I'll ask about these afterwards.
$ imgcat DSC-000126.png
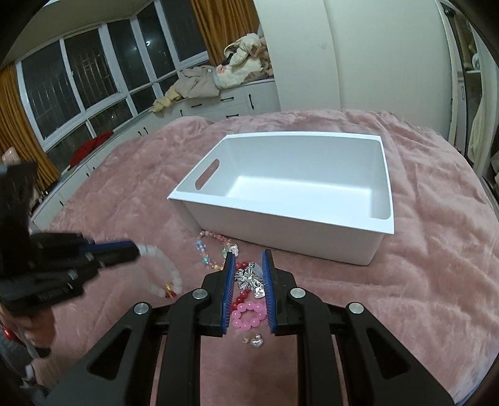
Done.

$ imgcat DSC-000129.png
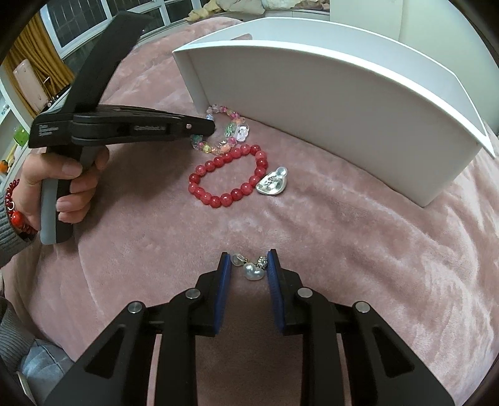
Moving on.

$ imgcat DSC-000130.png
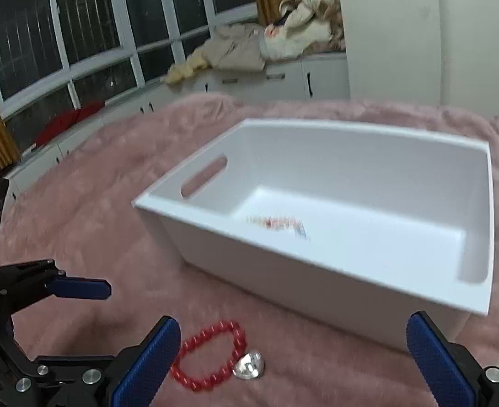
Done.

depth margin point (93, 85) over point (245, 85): 35 centimetres.
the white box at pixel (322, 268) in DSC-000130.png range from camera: 14 centimetres.
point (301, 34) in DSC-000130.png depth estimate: 131 centimetres.
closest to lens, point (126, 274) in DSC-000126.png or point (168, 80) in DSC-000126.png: Point (126, 274) in DSC-000126.png.
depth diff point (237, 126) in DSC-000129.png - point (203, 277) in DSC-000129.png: 10 centimetres.
